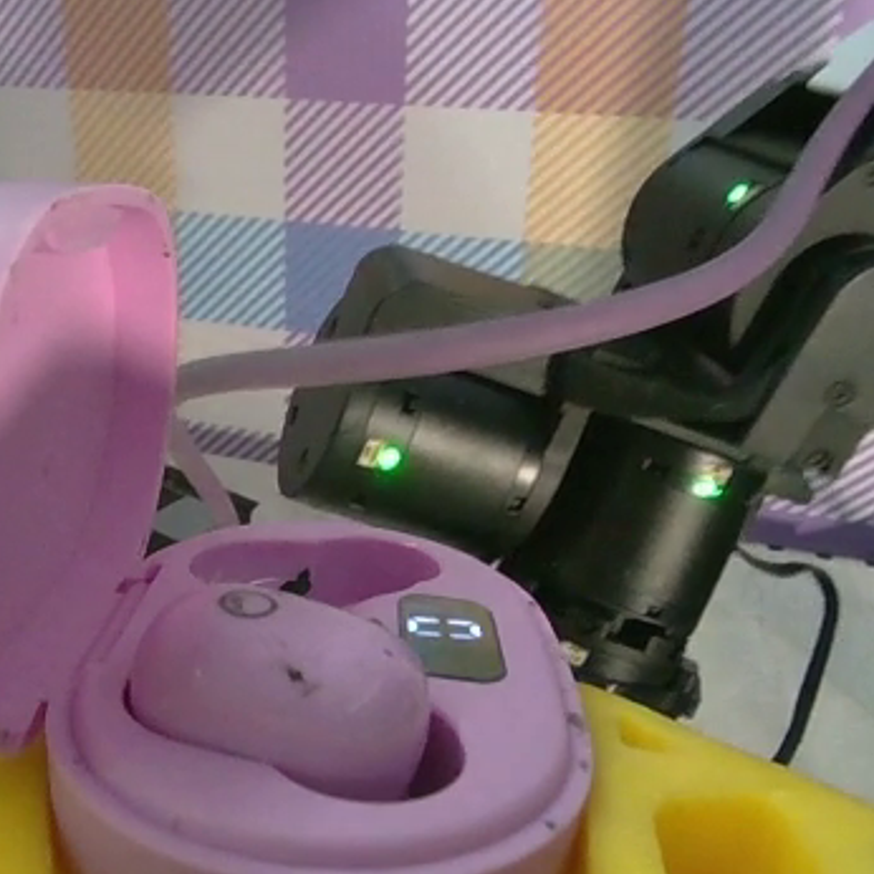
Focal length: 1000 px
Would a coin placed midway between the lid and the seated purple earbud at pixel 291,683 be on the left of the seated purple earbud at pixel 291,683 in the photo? yes
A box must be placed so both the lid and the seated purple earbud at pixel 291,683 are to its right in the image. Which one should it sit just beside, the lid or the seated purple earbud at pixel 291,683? the lid
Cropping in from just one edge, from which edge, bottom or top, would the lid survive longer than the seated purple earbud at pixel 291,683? bottom
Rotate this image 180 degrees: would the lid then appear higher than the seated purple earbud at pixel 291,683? no
